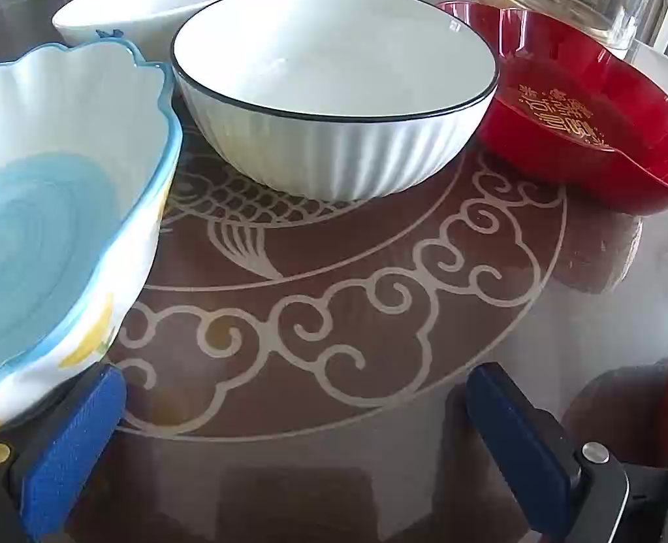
Nearer to camera: pixel (24, 356), or pixel (414, 272)? Answer: Pretty sure it's pixel (24, 356).
How far is pixel (191, 157) from me, looking through this camera? Answer: The depth is 16.2 cm.
Pixel (192, 385) or pixel (176, 238), farther from camera? Answer: Pixel (176, 238) lies farther out.
